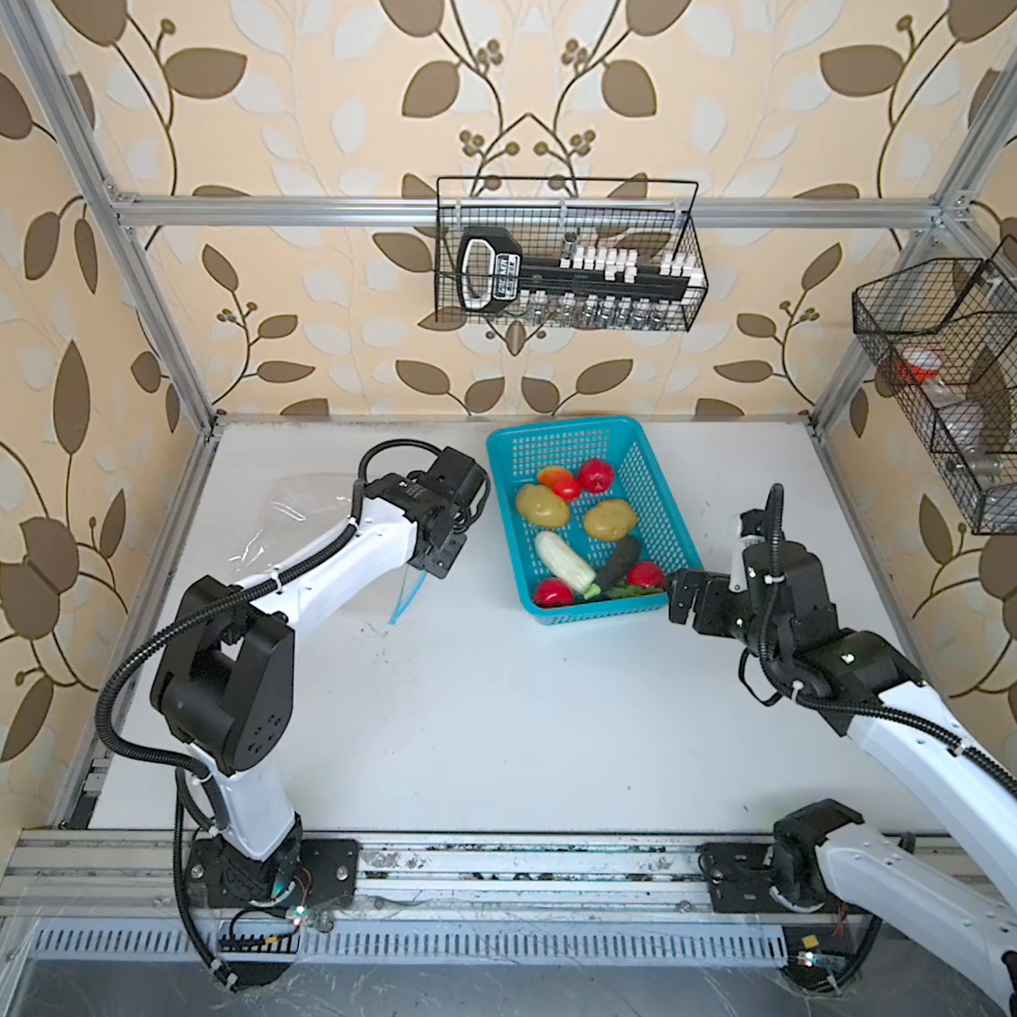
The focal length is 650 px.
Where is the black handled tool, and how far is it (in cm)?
(493, 270), 84.7 cm
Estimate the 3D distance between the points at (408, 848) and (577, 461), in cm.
64.0
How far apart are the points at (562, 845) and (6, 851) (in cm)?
66.3
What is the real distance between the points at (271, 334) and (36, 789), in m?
0.738
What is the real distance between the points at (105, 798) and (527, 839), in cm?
53.7
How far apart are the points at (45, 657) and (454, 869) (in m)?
0.573
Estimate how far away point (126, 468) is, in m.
1.010
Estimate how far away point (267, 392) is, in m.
1.215
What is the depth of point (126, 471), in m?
1.009
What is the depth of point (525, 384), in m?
1.200
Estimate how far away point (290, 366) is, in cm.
117.4
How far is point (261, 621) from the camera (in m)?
0.486
